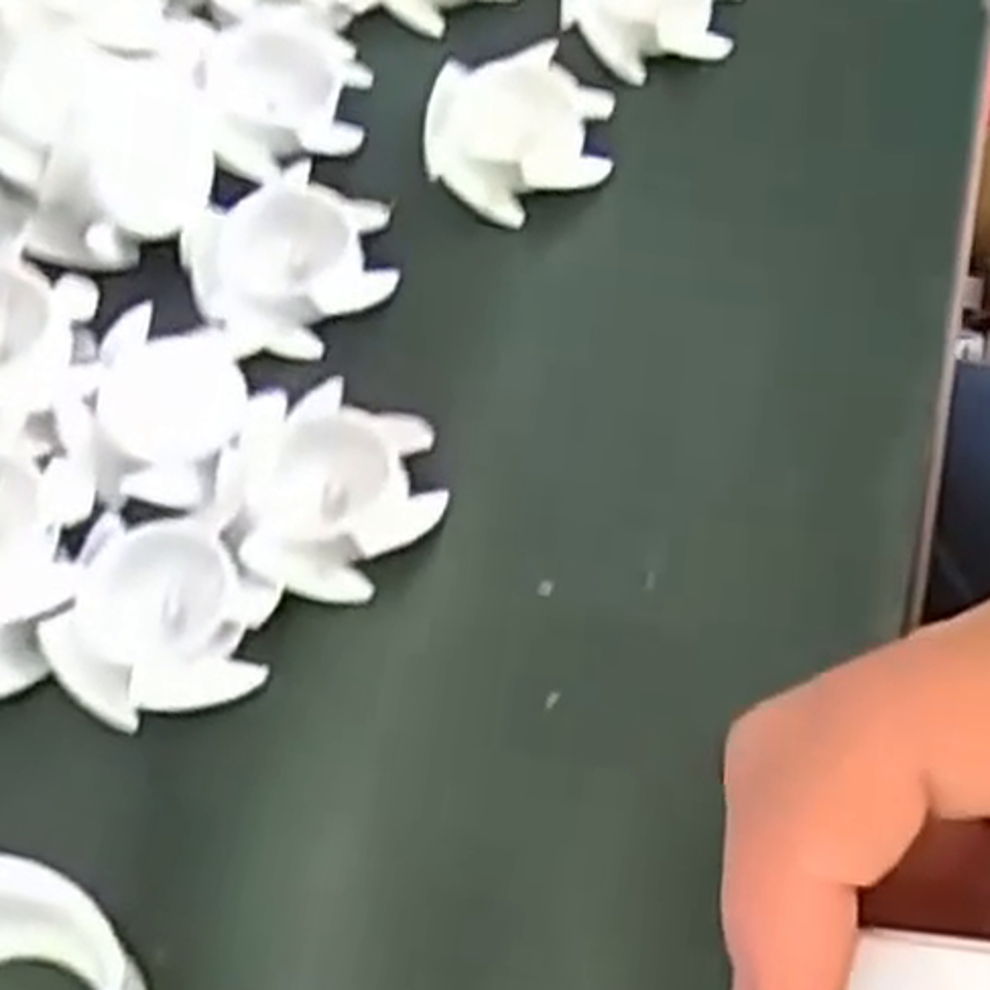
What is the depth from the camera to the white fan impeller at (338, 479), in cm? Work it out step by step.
Edge pixels: (338, 380), (338, 605)
Real span across the view ≈ 4.3 cm
Span in pixels = 605 − 380 = 225 px
Focal length ≈ 1480 px
Distance = focal length × real span ÷ span in pixels = 1480 × 4.3 ÷ 225 = 28.3 cm
